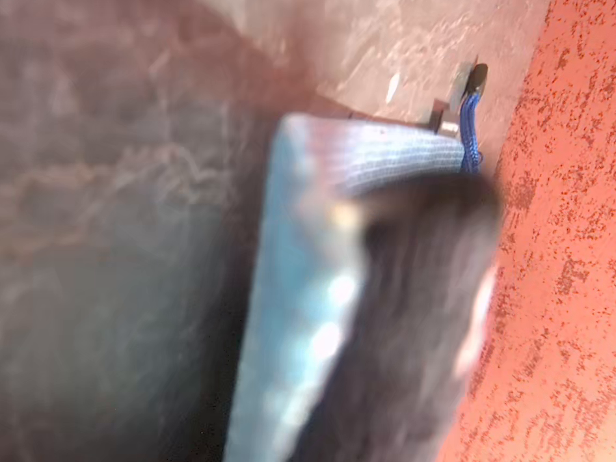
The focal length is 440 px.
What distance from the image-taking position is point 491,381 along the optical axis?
624mm

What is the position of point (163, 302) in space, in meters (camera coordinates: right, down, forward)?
(-0.022, 0.010, 0.062)

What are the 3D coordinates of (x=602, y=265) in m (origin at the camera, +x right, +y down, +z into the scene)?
(0.320, 0.039, 0.573)

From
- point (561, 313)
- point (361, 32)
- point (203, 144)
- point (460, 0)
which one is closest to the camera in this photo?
point (203, 144)

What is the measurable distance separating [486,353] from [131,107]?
645 mm

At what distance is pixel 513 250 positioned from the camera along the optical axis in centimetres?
60.2

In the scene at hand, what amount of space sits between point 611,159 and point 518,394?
0.279 m

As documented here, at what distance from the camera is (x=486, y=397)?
0.627 meters

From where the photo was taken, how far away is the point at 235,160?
0.230 ft

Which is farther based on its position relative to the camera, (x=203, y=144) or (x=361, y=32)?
(x=361, y=32)

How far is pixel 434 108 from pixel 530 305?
483mm

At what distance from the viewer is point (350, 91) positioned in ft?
0.355

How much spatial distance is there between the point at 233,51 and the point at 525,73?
55.1 cm

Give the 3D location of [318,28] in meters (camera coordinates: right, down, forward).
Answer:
(0.001, -0.035, 0.085)

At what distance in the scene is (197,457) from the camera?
0.084 meters

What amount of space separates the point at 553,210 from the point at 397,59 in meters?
0.519

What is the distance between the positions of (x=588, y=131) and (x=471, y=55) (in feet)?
1.341

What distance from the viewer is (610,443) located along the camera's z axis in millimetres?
582

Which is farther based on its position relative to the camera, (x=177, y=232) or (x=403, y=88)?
(x=403, y=88)

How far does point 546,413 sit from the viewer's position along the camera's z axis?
60.4cm

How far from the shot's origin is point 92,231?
0.153ft

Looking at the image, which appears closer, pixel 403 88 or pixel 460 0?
pixel 403 88

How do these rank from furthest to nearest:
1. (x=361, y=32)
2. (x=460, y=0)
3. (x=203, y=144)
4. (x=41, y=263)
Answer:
(x=460, y=0) > (x=361, y=32) > (x=203, y=144) > (x=41, y=263)
